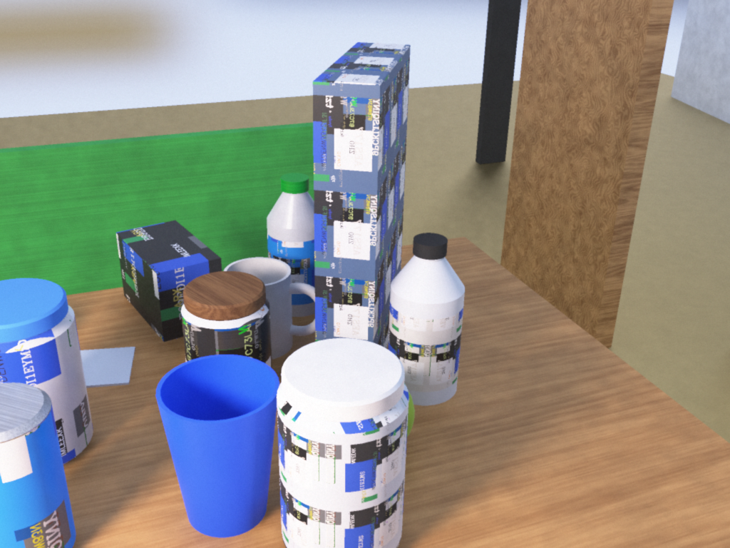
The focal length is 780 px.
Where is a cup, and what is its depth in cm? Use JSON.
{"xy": [223, 448], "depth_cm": 52.4}
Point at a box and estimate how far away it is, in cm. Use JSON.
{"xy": [162, 272], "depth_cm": 78.3}
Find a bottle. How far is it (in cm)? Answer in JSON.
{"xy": [427, 321], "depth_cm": 68.4}
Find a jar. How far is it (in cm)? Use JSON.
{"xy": [227, 317], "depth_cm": 67.8}
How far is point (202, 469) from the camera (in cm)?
53.5
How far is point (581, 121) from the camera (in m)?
2.29
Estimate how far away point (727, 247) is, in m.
3.15
